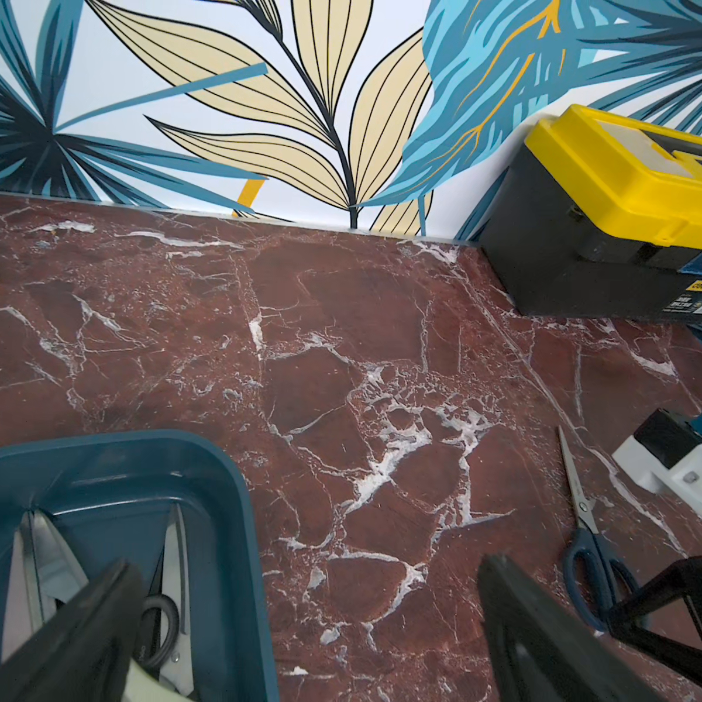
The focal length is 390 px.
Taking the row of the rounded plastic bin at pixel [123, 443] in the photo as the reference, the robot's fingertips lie below it.
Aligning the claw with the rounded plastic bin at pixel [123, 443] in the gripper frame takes 0.11 metres left and 0.06 metres down.
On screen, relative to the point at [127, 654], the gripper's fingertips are higher.
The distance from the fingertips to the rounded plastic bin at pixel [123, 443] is 0.17 metres.
